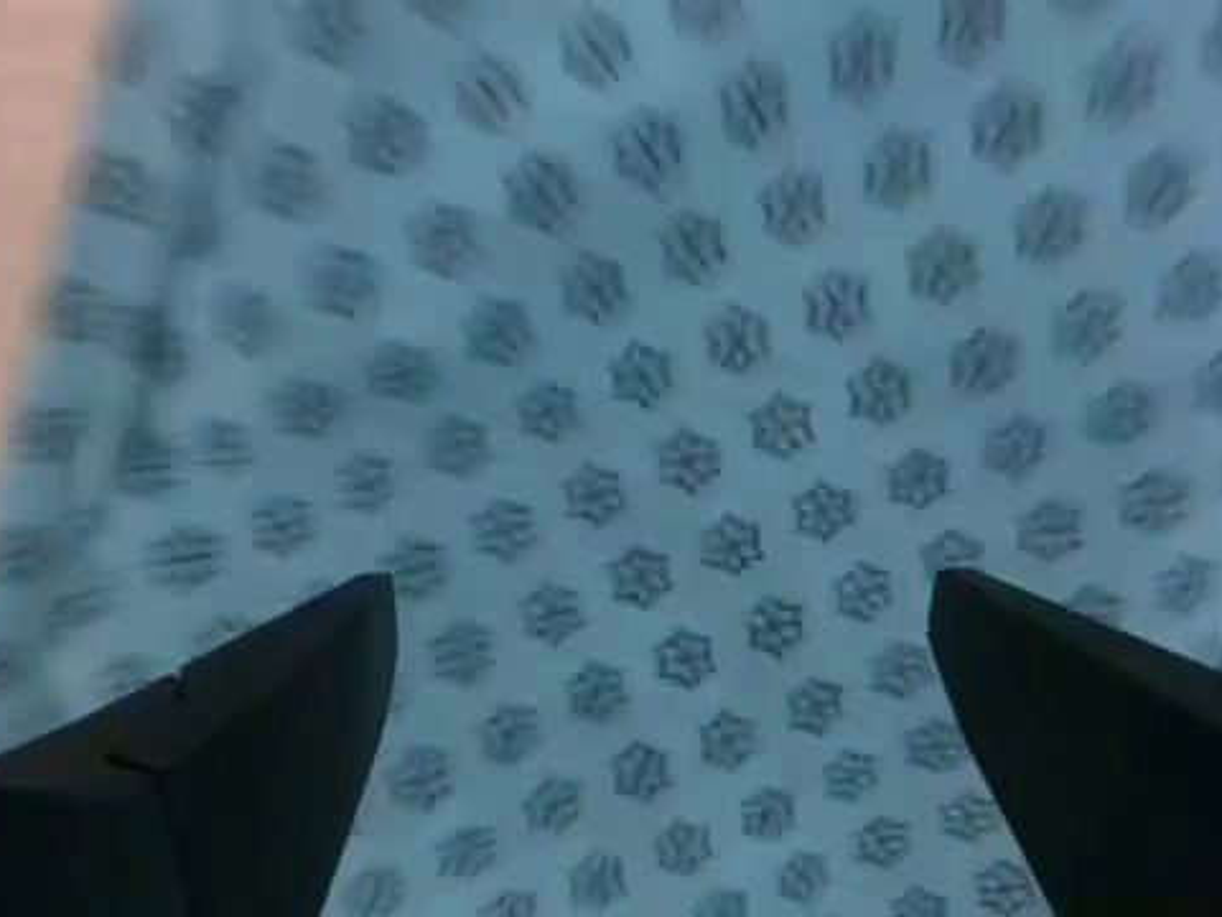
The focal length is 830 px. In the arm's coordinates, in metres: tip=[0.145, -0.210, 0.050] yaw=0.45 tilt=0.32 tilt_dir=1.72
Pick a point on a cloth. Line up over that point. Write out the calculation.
Cloth: pixel (655, 317)
Going straight down, the gripper lands at: (626, 564)
Error right in the image ≈ 0.004 m
Error up in the image ≈ 0.040 m
Image right, in the arm's axes = (cos(yaw), sin(yaw)) = (cos(0.45), sin(0.45)) = (0.900, 0.435)
Image up, in the arm's axes = (-sin(yaw), cos(yaw)) = (-0.435, 0.900)
Move = error right · image right + error up · image up = 0.004 · (0.900, 0.435) + 0.040 · (-0.435, 0.900) = (-0.014, 0.038) m
Goal = tip + move = (0.145, -0.210) + (-0.014, 0.038) = (0.131, -0.172) m
Distance to move = √((-0.014)² + 0.038²) = 0.040 m
Lined up to begin with (within 0.02 m)? 0.040 ≥ 0.02, so no
